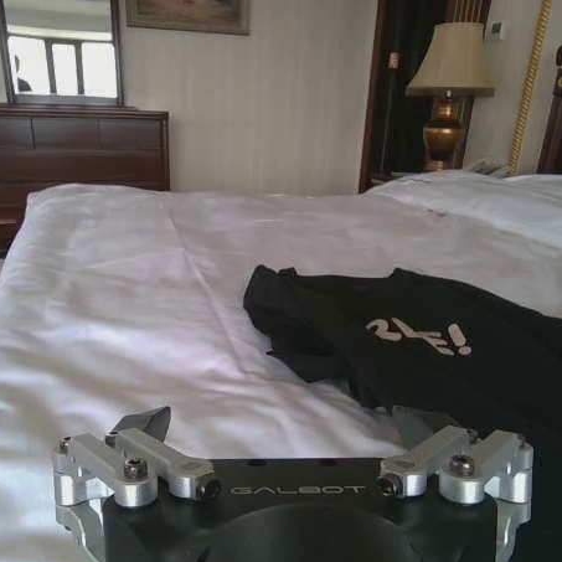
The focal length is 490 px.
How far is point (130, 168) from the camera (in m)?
2.943
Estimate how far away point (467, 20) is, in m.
2.635
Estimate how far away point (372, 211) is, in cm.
136.4
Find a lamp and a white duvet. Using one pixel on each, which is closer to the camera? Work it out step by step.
Lamp: at (450, 73), depth ≈ 235.3 cm
White duvet: at (112, 316), depth ≈ 59.3 cm
Compare the depths: 59.3 < 235.3
Closer to the camera: white duvet
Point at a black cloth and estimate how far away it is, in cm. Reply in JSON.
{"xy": [421, 341], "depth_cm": 54.5}
